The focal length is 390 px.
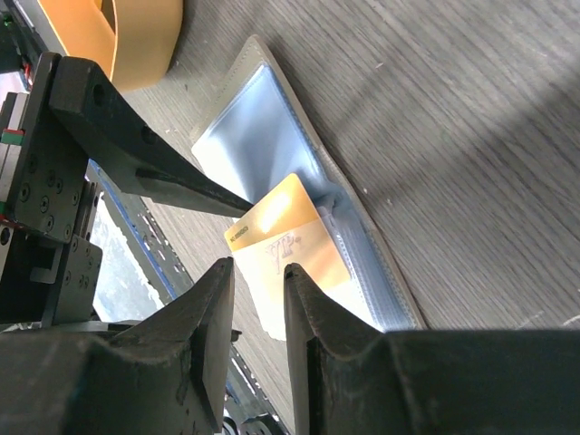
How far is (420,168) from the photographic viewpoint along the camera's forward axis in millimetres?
149

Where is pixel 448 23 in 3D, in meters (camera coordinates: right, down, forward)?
(0.048, -0.060, 0.123)

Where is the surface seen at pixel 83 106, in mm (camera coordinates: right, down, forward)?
(-69, -37, 127)

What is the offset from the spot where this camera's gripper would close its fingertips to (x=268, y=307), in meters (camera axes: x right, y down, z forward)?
(0.000, 0.032, 0.076)

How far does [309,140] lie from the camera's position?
0.179 meters

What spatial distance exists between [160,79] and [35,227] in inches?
6.48

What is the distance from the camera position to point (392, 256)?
0.572ft

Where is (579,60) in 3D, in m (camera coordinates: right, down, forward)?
(0.074, -0.040, 0.105)

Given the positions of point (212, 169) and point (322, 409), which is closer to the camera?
point (322, 409)

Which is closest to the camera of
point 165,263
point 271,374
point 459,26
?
point 459,26

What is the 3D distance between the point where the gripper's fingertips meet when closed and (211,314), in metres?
0.056

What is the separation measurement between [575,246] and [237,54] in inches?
6.36

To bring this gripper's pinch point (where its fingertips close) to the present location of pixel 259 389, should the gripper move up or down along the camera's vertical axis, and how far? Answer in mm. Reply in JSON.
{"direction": "down", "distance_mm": 130}

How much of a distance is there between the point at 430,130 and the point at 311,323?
8.9 centimetres

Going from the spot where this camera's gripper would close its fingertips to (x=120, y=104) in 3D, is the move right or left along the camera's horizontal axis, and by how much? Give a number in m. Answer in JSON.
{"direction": "left", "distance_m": 0.053}

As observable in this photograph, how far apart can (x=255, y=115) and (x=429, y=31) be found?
0.097m

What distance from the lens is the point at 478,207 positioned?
13.8 centimetres

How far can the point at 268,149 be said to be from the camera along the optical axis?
0.203 m

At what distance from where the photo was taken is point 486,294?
5.86 inches

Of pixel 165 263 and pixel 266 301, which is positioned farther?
pixel 165 263

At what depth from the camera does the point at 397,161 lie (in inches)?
6.09

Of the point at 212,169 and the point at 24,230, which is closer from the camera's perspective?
the point at 24,230

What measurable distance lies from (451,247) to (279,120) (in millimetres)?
96

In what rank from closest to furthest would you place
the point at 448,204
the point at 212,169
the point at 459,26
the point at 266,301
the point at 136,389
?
the point at 136,389
the point at 459,26
the point at 448,204
the point at 266,301
the point at 212,169

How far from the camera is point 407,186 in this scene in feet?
0.511

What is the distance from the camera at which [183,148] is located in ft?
0.903

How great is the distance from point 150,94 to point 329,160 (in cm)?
17.1
